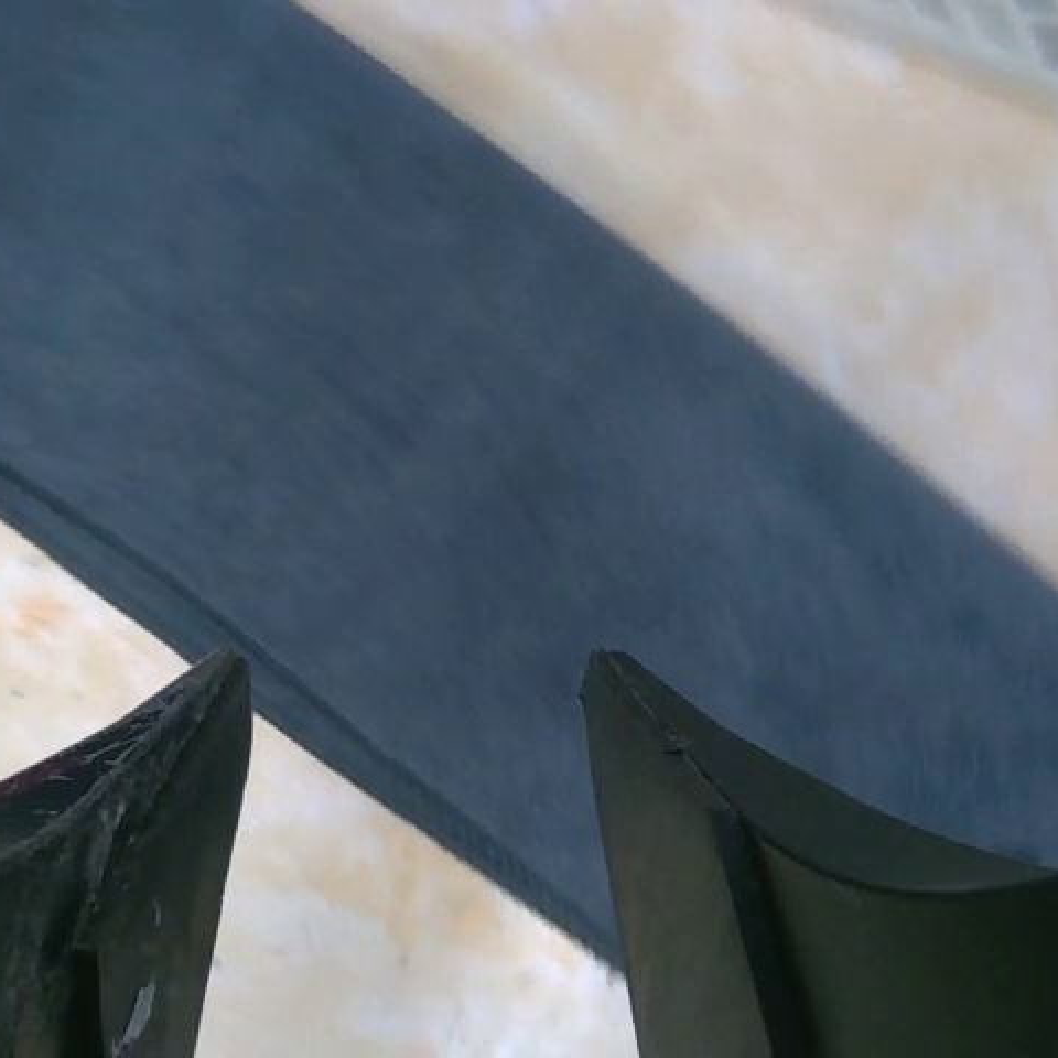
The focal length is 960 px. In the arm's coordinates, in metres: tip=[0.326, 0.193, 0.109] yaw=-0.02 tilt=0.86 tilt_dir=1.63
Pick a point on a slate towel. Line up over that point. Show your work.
Slate towel: pixel (287, 362)
Going straight down, the gripper lands at: (460, 610)
Error right in the picture ≈ -0.044 m
Error up in the picture ≈ 0.063 m
Picture right, in the arm's axes = (cos(yaw), sin(yaw)) = (cos(-0.02), sin(-0.02)) = (1.000, -0.020)
Picture up, in the arm's axes = (-sin(yaw), cos(yaw)) = (0.020, 1.000)
Move = error right × picture right + error up × picture up = -0.044 × (1.000, -0.020) + 0.063 × (0.020, 1.000) = (-0.043, 0.064) m
Target = tip + move = (0.326, 0.193) + (-0.043, 0.064) = (0.283, 0.257) m
Length of the move = √((-0.043)² + 0.064²) = 0.077 m
Lined up already (within 0.02 m)? 0.077 ≥ 0.02, so no
